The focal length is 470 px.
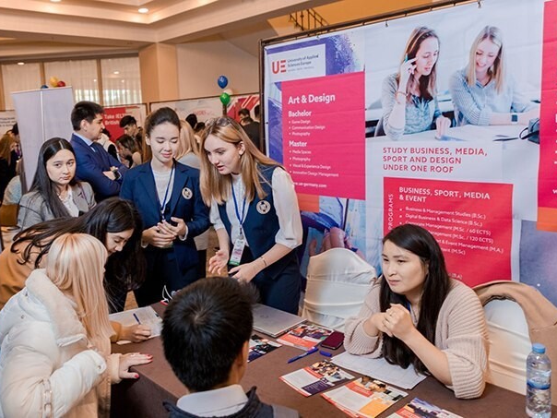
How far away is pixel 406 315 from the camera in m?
1.38

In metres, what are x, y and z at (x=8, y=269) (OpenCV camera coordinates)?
(-1.02, 0.23, 1.77)

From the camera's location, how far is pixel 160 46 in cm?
837

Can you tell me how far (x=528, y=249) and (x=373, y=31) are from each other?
4.34 ft

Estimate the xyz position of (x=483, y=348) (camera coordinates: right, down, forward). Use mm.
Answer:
(599, 406, 1379)

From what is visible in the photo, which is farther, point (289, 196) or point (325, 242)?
point (325, 242)

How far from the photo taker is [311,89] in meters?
2.83

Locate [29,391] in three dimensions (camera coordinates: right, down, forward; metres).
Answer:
(-0.60, 0.44, 1.14)

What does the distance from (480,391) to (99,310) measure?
44.4 inches

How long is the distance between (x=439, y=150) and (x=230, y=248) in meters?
1.11

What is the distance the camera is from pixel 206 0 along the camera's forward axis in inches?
264

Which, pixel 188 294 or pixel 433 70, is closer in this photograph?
pixel 188 294

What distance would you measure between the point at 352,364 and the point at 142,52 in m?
8.43

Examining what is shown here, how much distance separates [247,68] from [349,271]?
819 cm

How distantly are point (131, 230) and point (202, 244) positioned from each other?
1.46 m

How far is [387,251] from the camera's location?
5.10 feet

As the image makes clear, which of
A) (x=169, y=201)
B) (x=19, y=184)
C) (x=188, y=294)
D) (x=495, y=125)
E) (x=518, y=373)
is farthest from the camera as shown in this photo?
(x=19, y=184)

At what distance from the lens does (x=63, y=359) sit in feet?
4.20

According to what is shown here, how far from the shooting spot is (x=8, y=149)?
19.0 ft

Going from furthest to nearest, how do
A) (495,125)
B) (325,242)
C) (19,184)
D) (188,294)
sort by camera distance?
1. (19,184)
2. (325,242)
3. (495,125)
4. (188,294)

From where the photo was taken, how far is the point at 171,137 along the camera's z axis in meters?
2.30

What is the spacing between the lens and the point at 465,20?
210cm

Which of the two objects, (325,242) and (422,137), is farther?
(325,242)
